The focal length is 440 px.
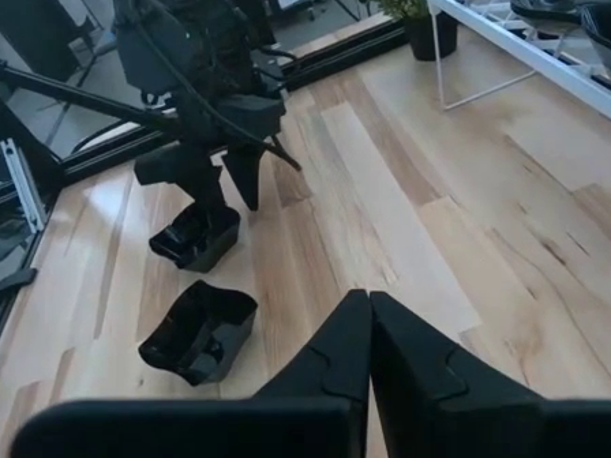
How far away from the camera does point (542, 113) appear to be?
0.48 meters

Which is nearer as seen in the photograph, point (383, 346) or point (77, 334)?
point (383, 346)

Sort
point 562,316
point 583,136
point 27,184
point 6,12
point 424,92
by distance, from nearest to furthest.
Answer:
point 562,316
point 583,136
point 424,92
point 27,184
point 6,12

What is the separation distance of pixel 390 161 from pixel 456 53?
246 millimetres

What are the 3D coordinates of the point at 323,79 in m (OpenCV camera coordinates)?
(0.030, -0.239, 0.710)

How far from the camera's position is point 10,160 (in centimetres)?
69.7

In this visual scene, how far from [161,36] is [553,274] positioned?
0.37m

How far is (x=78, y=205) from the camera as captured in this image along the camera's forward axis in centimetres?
69.5

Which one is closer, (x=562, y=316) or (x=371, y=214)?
(x=562, y=316)

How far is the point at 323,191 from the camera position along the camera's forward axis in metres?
0.51

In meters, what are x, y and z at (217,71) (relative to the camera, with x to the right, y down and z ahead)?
(-0.083, -0.150, 0.426)

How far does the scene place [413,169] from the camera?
0.48 meters

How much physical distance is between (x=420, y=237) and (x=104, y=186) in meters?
0.52

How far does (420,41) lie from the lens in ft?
2.08

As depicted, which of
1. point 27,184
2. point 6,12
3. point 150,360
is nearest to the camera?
point 150,360

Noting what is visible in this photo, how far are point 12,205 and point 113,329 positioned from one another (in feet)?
1.45

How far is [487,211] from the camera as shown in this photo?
401 millimetres

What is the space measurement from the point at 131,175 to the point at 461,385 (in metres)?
0.72

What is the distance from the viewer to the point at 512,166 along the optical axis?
0.43m

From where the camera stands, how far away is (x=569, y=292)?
32.2cm

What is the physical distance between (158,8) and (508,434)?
41.1 cm

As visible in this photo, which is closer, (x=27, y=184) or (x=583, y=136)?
(x=583, y=136)

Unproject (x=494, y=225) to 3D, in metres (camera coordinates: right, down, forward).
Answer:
(0.168, -0.003, 0.387)
